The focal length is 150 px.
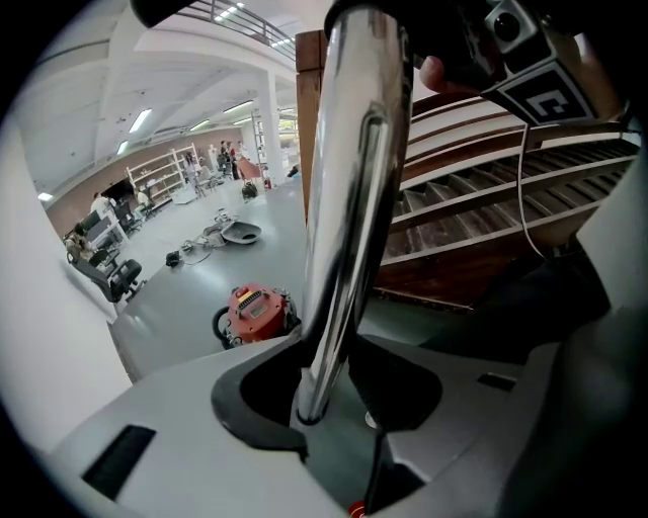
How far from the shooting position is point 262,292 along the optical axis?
563 millimetres

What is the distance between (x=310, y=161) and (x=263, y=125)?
3.245 metres

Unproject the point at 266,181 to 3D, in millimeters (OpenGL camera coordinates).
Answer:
(-1402, 1948, -3386)

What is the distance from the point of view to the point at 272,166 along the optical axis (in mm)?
2970

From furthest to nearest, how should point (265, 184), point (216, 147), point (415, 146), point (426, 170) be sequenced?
point (216, 147), point (265, 184), point (415, 146), point (426, 170)

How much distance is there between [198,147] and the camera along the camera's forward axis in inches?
155.84

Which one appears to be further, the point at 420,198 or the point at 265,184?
the point at 265,184

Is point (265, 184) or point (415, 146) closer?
point (415, 146)

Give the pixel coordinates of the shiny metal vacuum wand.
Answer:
[349,203]

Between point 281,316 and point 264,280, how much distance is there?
0.709m

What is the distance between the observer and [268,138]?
2545 millimetres

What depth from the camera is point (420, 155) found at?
4.092 feet

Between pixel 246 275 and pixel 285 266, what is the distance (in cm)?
33.8

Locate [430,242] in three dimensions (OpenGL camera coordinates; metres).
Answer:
(0.651, 0.114, -0.825)

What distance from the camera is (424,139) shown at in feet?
3.841

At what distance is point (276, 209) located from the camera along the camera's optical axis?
2309 millimetres

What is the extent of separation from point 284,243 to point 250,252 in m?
0.353

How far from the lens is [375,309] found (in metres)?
1.022
